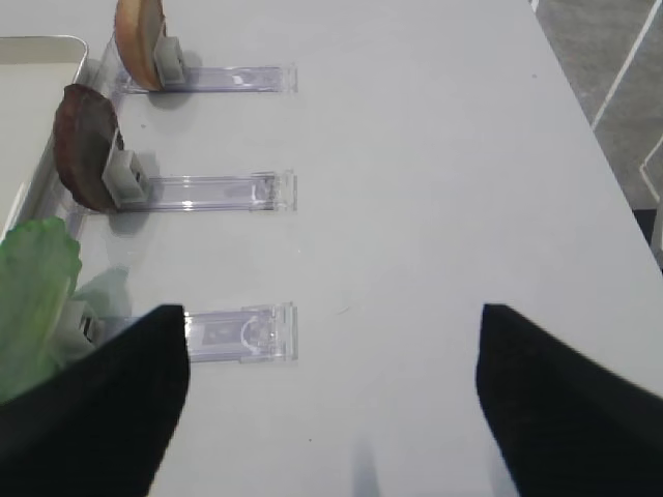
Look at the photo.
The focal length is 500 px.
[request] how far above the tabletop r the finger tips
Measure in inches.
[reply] 8.0in.
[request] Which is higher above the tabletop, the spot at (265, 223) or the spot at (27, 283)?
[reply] The spot at (27, 283).
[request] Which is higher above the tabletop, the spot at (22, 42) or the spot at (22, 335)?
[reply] The spot at (22, 335).
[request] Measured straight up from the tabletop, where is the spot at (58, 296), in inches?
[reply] 2.0in.
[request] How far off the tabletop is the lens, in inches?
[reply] 12.5in.
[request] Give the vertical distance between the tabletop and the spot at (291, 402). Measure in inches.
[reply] 0.0in.
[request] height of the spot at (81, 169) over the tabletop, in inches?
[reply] 2.6in.
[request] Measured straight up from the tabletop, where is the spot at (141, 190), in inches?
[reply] 0.6in.
